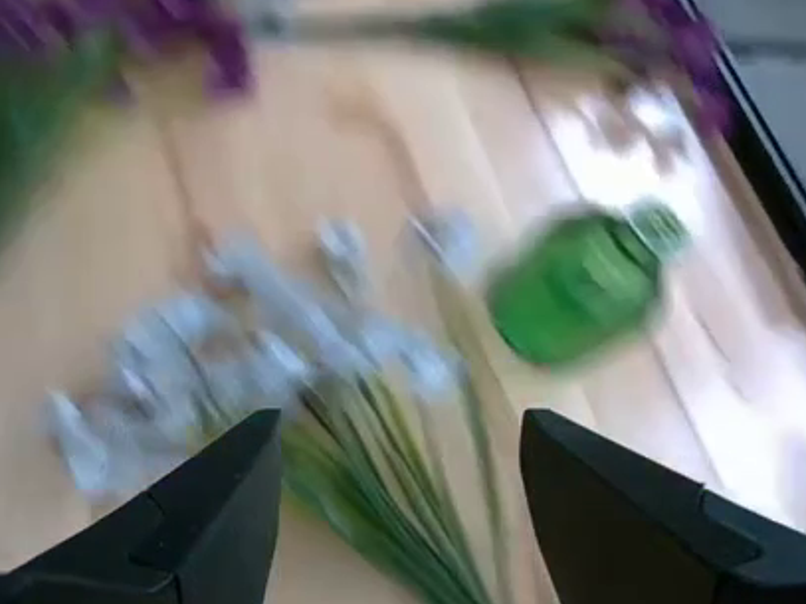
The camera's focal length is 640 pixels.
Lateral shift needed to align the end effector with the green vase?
It's 80 mm to the right.
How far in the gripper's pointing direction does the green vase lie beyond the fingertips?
Around 161 mm to go.
